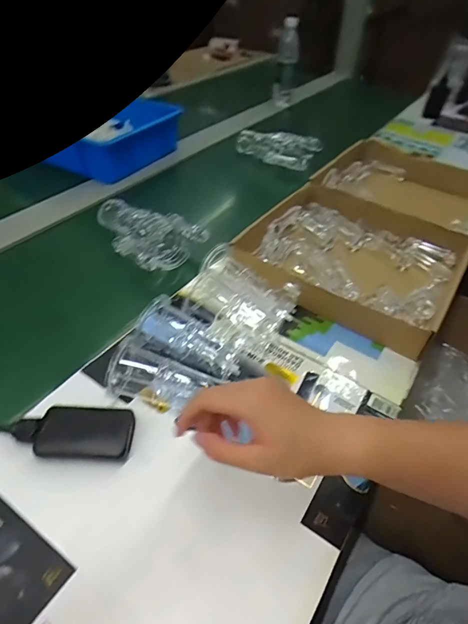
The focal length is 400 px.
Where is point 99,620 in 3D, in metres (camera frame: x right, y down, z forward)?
(-0.104, 0.237, 0.304)

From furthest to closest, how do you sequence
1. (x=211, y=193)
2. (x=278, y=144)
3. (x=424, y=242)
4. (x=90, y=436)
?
(x=211, y=193)
(x=278, y=144)
(x=424, y=242)
(x=90, y=436)

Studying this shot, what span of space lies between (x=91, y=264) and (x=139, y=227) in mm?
136

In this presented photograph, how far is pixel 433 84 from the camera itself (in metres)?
1.274

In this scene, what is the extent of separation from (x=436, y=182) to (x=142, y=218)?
26.99 inches

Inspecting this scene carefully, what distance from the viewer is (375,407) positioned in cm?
46.4

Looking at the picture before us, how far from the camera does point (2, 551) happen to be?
0.335 metres

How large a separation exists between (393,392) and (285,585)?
24.4 cm

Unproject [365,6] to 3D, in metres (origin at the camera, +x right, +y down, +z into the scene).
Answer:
(0.506, -1.176, 1.523)

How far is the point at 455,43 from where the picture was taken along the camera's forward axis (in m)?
1.241

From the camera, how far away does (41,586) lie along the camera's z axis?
0.319m

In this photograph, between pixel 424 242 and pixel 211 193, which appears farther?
pixel 211 193

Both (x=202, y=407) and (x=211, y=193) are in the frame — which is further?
(x=211, y=193)

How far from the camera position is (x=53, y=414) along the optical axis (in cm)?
40.9

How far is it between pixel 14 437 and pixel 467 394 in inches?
29.86

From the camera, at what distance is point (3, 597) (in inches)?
12.33

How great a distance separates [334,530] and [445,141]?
1.113m

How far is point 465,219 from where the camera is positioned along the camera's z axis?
84.6cm

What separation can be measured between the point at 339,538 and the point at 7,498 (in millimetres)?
304

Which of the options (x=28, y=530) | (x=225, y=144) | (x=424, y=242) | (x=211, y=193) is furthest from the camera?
(x=211, y=193)

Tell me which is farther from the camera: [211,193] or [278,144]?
[211,193]

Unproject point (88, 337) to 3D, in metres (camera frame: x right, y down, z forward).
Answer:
(-0.259, 0.046, 0.703)

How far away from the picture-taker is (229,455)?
30.3 centimetres
